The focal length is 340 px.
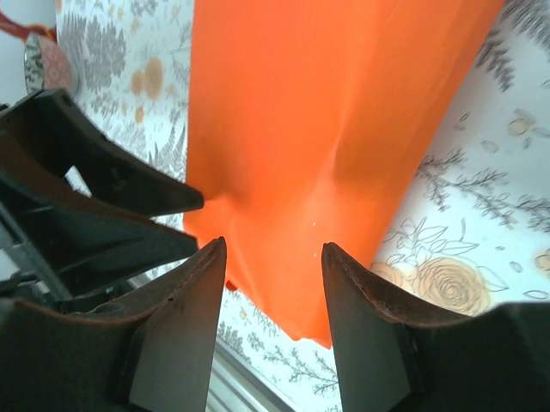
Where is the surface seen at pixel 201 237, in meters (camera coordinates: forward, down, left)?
(0.277, 0.027, 0.062)

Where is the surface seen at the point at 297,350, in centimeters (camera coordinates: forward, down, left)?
(27.6, 12.0, -1.7)

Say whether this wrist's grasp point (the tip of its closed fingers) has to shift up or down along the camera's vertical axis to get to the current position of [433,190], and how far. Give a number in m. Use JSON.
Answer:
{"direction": "up", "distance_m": 0.027}

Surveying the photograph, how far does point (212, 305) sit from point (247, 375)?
0.821ft

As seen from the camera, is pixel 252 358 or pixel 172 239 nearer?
pixel 172 239

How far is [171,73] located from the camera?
1.180 feet

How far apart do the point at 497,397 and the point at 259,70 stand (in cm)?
20.9

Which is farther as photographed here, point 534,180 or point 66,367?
point 534,180

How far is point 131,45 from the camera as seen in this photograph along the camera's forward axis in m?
0.416

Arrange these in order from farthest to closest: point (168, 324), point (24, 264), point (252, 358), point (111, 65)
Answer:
point (111, 65) → point (252, 358) → point (24, 264) → point (168, 324)

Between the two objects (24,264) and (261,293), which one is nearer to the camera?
(24,264)

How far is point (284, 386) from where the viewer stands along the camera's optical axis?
29.2cm

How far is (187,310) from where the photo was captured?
8.7 centimetres

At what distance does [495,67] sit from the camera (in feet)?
0.535

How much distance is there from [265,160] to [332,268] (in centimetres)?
12.0

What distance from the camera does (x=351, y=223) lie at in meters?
0.196

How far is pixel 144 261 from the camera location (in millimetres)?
212

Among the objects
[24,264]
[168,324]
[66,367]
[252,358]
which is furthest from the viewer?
[252,358]

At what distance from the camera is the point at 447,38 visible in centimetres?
14.7

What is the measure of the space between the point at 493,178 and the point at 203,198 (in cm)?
18.7

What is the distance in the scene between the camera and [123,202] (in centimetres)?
24.7

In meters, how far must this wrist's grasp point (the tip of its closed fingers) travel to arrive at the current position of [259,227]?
0.093

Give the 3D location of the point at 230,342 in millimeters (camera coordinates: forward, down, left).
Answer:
(340, 139, 46)

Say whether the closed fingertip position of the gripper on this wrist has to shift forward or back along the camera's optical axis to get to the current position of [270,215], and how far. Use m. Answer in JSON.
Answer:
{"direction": "forward", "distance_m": 0.084}

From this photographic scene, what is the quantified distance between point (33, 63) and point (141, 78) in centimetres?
30.5

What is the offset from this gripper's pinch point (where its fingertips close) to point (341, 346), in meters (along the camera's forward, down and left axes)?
(-0.046, 0.025, -0.022)

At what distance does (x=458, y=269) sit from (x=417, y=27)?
0.414 ft
